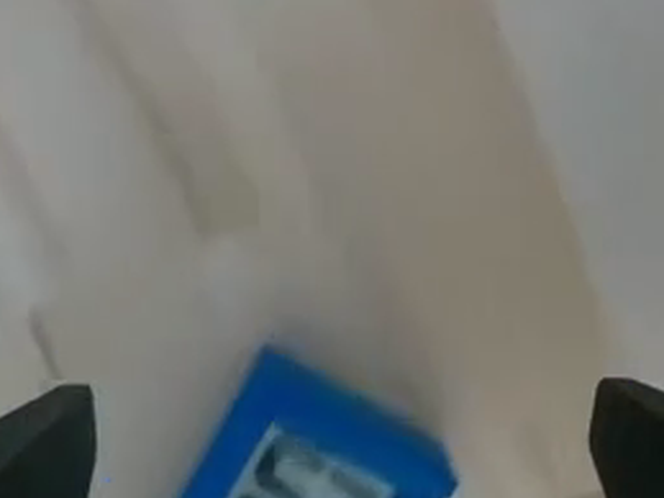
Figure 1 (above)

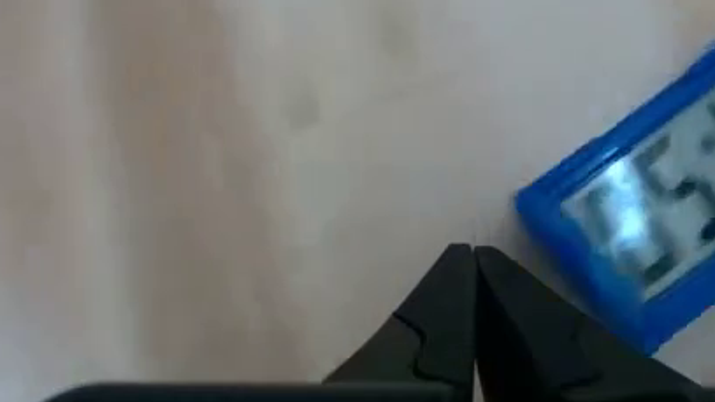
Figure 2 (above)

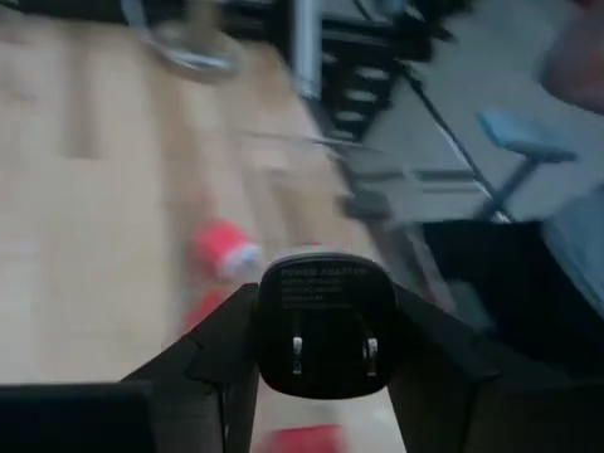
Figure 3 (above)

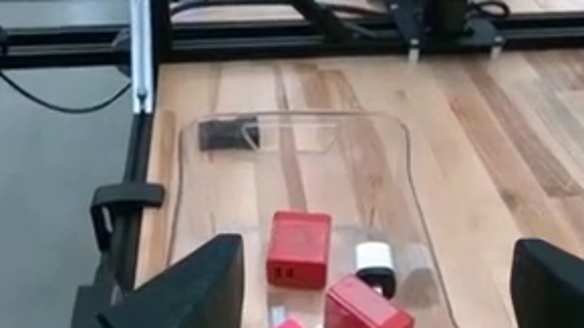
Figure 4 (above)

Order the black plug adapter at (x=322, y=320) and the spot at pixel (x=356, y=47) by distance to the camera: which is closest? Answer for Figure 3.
black plug adapter at (x=322, y=320)

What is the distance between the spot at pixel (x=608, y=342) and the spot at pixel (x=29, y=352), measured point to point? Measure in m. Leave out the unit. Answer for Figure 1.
0.097

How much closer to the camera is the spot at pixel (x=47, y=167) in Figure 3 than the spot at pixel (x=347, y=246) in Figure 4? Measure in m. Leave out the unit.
0.220

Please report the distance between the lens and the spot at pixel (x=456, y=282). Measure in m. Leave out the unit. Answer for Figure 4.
0.510

